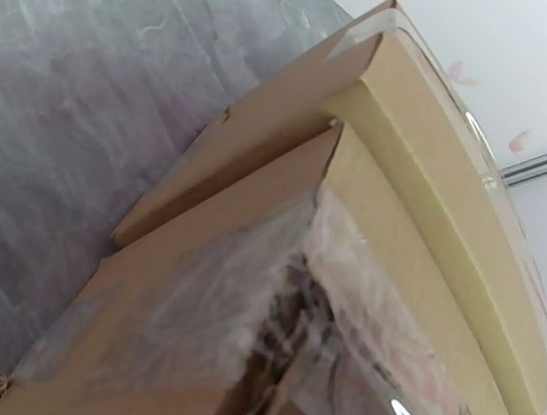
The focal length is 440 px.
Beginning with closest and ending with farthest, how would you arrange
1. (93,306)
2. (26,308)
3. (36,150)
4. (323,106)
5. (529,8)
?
(323,106)
(93,306)
(26,308)
(36,150)
(529,8)

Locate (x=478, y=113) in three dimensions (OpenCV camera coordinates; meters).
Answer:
(0.369, -0.171, 0.702)

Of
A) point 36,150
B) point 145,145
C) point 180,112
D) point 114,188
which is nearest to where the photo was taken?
point 36,150

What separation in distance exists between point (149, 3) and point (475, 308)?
12.07 inches

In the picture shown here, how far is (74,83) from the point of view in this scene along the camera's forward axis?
9.69 inches

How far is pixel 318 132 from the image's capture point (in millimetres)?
146

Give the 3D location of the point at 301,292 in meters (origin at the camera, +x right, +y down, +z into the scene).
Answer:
(0.006, 0.018, 0.093)

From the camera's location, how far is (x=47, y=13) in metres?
0.243

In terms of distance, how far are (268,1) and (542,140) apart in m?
0.629

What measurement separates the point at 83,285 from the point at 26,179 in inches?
2.63

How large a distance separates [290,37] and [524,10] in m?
0.369

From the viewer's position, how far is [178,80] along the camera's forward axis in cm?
30.7

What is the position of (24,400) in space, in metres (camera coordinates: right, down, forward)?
(-0.095, 0.074, 0.137)

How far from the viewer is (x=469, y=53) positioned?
587mm

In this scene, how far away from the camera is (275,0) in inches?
17.13

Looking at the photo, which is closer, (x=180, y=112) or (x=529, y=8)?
(x=180, y=112)

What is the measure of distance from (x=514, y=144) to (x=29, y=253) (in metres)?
0.836

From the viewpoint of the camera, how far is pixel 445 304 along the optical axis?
0.154 m

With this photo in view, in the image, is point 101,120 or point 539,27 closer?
point 101,120

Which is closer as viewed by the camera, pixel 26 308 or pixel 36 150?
pixel 26 308

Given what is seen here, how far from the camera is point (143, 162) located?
0.267m

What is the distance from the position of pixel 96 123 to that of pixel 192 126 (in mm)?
74

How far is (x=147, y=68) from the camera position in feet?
0.949
